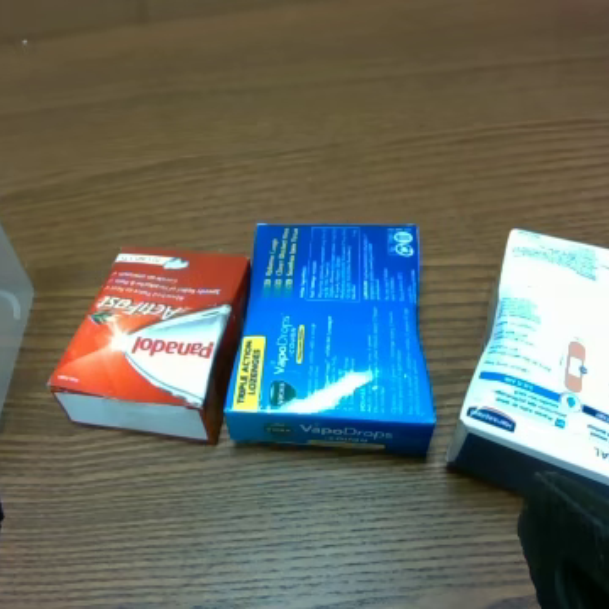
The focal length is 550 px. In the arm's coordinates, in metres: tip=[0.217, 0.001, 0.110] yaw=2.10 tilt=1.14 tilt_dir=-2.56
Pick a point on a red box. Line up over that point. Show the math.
Red box: at (139, 379)
Where the gripper would land: below the image
Offset right in the image ≈ -0.057 m
Offset up in the image ≈ 0.088 m
Image right, in the arm's axes = (cos(yaw), sin(yaw)) = (cos(2.10), sin(2.10)) = (-0.505, 0.863)
Image up, in the arm's axes = (-sin(yaw), cos(yaw)) = (-0.863, -0.505)
Move = offset right × image right + offset up × image up = -0.057 × (-0.505, 0.863) + 0.088 × (-0.863, -0.505) = (-0.047, -0.094) m
Target = tip + move = (0.217, 0.001) + (-0.047, -0.094) = (0.170, -0.093) m
Distance to move = √((-0.047)² + (-0.094)²) = 0.105 m
Lined up before the move (within 0.02 m)? 0.105 ≥ 0.02, so no
